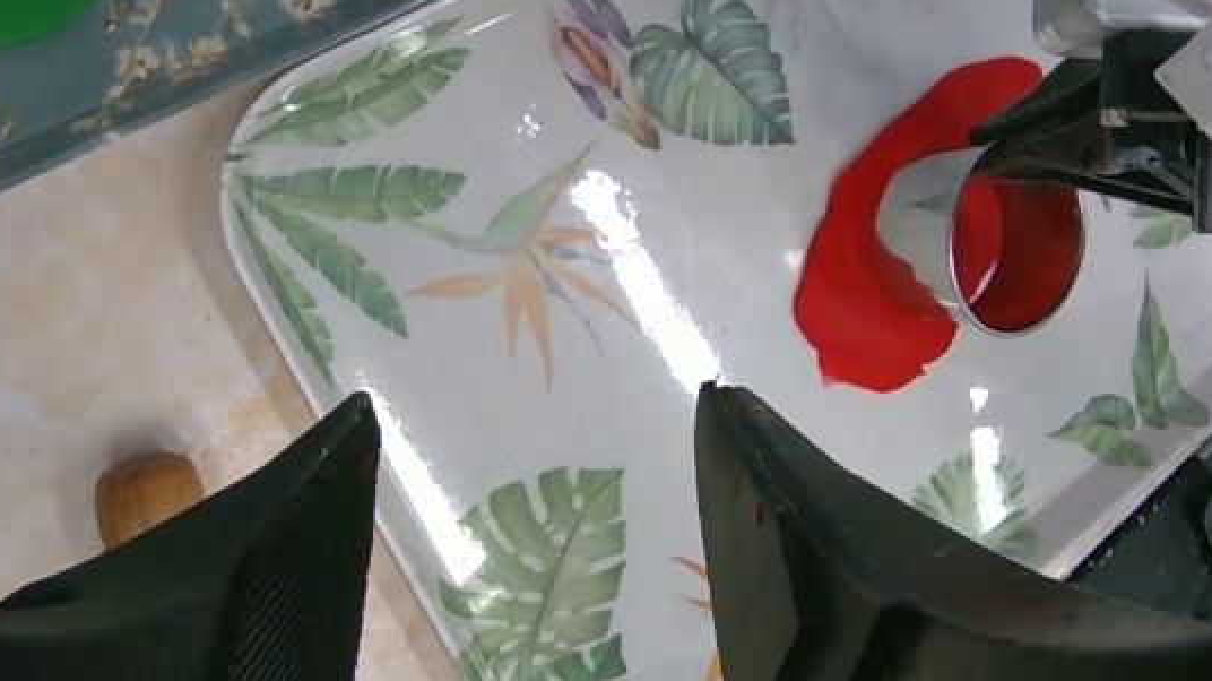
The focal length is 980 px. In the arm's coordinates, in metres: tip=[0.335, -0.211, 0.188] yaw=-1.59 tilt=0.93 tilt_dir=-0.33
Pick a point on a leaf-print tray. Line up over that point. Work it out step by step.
Leaf-print tray: at (525, 184)
Going straight down, the gripper lands at: (346, 344)
Offset right in the picture ≈ 0.058 m
Offset up in the picture ≈ 0.052 m
Picture right, in the arm's axes = (cos(yaw), sin(yaw)) = (cos(-1.59), sin(-1.59)) = (-0.019, -1.000)
Picture up, in the arm's axes = (-sin(yaw), cos(yaw)) = (1.000, -0.019)
Move = offset right · picture right + offset up · picture up = 0.058 · (-0.019, -1.000) + 0.052 · (1.000, -0.019) = (0.051, -0.059) m
Goal = tip + move = (0.335, -0.211) + (0.051, -0.059) = (0.386, -0.270) m
Length of the move = √(0.051² + (-0.059)²) = 0.078 m
Already lined up (within 0.02 m)? 0.078 ≥ 0.02, so no
